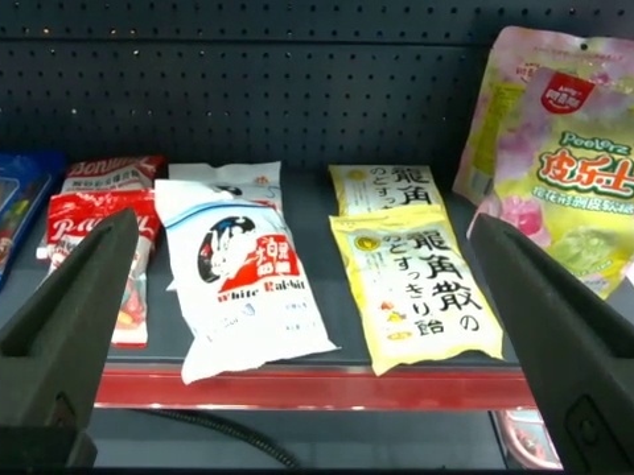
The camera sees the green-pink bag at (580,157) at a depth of 14 inches.
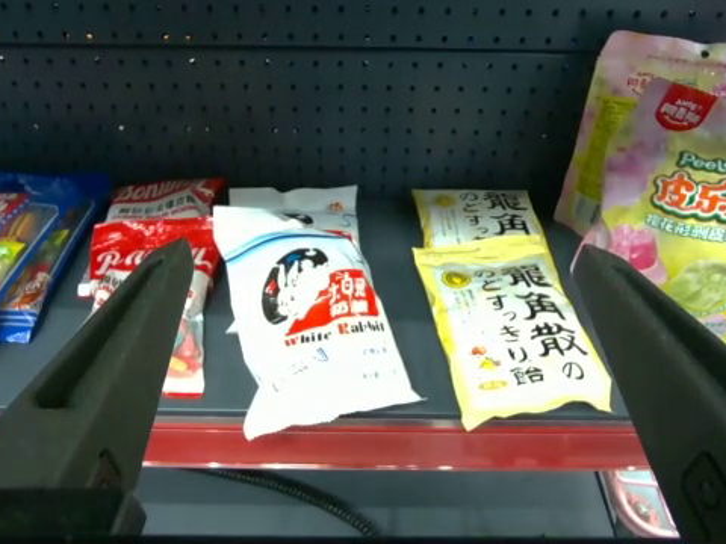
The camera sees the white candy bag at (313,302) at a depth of 14 inches.
